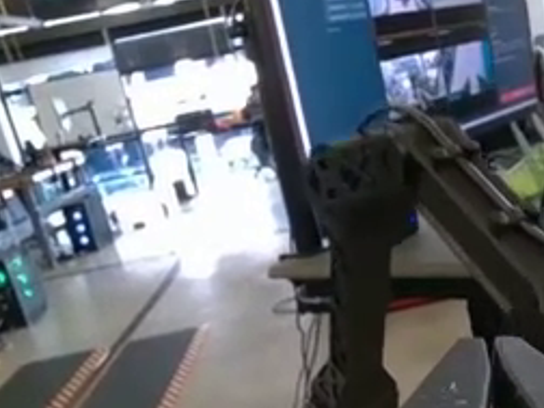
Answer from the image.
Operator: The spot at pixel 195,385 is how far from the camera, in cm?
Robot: 323 centimeters
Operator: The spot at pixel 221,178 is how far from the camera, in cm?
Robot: 605 centimeters
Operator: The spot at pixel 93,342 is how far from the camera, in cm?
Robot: 420 centimeters
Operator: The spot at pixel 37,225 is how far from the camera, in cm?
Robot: 574 centimeters
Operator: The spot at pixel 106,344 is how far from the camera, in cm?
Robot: 411 centimeters
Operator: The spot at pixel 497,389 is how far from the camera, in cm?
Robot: 9 centimeters
